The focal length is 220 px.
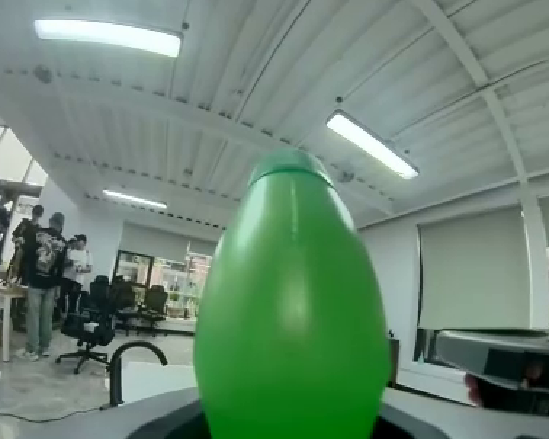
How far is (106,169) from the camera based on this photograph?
11.407 feet

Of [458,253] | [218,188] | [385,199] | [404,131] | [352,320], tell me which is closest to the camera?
[352,320]

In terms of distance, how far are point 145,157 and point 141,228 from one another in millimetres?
2023

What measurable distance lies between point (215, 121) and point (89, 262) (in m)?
3.70

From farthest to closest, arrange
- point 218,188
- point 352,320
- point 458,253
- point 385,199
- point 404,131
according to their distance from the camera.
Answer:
1. point 218,188
2. point 385,199
3. point 458,253
4. point 404,131
5. point 352,320

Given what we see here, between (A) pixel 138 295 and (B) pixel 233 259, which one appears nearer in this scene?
(B) pixel 233 259

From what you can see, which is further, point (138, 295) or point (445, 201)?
point (138, 295)

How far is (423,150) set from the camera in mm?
2260

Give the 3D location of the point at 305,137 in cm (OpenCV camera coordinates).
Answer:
(34.6, -94.5, 251.3)

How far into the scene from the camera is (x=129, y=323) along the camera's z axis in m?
4.04

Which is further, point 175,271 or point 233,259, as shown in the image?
point 175,271

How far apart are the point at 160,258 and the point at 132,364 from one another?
3867mm

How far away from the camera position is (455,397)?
166.9 centimetres

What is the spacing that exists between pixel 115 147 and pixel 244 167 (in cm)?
194.2

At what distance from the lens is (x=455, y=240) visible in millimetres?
2631

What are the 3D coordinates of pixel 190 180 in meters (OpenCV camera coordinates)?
(-1.416, -0.689, 3.722)

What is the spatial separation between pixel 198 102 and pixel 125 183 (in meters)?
2.36

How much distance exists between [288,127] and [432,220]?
8.250 ft

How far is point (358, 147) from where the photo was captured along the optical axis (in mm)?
2509

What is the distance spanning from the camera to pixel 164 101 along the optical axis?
2.11m

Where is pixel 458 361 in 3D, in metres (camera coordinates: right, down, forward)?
(0.144, 0.101, 0.113)

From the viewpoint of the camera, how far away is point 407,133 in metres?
2.00

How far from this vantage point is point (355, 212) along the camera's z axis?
404.1 cm
